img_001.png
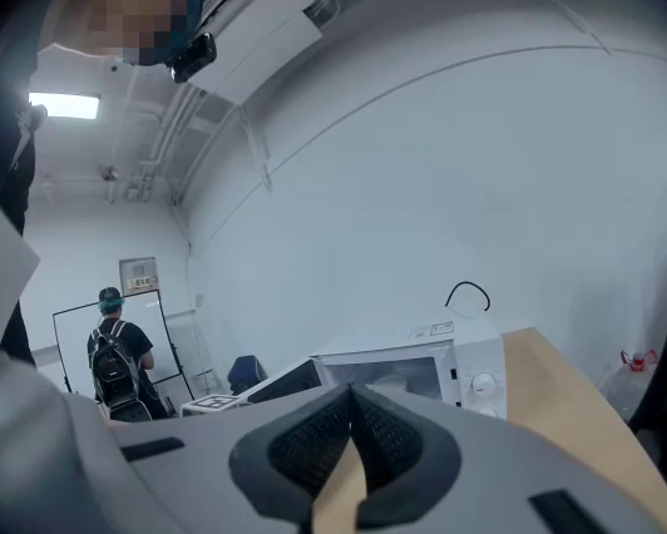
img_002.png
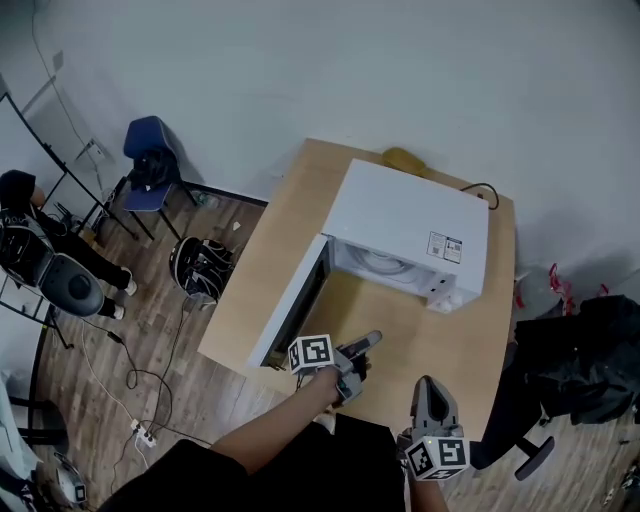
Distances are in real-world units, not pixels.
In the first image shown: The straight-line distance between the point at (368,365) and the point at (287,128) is 152.0 centimetres.
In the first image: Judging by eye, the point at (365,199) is 91.3 centimetres from the camera.
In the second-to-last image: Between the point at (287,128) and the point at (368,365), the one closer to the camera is the point at (368,365).
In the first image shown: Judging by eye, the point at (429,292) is 76.1 centimetres from the camera.
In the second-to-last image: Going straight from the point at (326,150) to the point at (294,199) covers 34.5 centimetres.
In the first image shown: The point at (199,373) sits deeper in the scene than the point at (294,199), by 55.0 centimetres.
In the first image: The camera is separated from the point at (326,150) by 103.3 centimetres.
